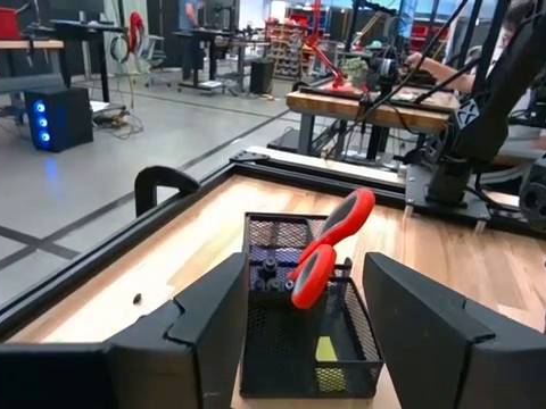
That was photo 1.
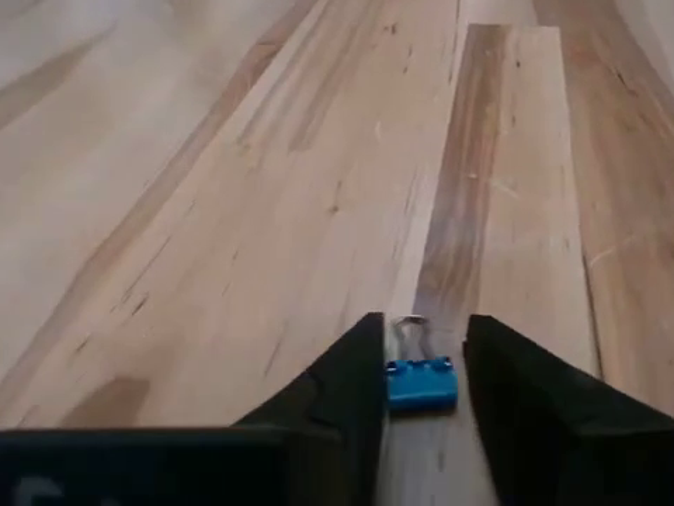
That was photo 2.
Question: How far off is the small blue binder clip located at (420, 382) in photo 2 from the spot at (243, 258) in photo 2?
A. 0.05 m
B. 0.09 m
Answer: A

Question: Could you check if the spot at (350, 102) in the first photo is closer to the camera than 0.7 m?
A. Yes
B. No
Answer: B

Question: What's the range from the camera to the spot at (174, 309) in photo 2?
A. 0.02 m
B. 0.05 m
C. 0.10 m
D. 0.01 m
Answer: C

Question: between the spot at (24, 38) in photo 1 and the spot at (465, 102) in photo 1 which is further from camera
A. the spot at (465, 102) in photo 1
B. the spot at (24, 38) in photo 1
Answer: B

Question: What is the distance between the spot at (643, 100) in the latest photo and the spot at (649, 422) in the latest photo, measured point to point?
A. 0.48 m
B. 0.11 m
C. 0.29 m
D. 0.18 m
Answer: B

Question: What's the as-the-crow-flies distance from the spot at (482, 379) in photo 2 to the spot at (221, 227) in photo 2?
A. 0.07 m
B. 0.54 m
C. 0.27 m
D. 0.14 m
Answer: A

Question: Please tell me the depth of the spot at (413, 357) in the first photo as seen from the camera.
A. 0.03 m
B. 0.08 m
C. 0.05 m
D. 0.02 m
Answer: B

